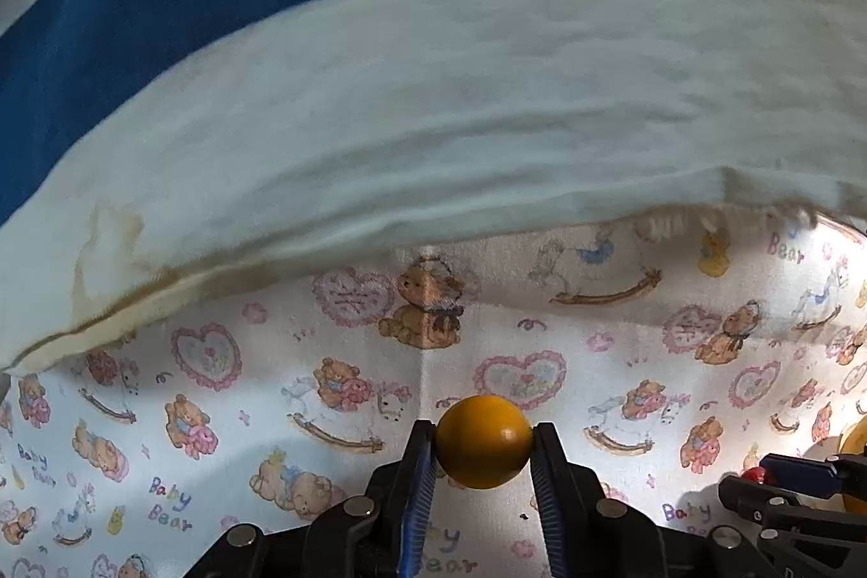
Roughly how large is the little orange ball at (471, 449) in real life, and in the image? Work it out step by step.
Actual size ≈ 2.8 cm
Edges: (445, 471), (520, 411)
Apparent size = √((520 − 445)² + (471 − 411)²) = 96 px
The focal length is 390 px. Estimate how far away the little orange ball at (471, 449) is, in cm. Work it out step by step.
Distance from the camera = focal length × actual size ÷ apparent size = 390 × 2.8 ÷ 96 = 11.4 cm
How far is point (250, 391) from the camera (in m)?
0.145
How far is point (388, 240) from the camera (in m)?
0.058
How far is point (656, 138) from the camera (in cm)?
4.9
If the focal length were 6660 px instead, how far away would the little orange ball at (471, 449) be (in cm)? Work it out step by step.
Distance from the camera = focal length × actual size ÷ apparent size = 6660 × 2.8 ÷ 96 = 194.2 cm
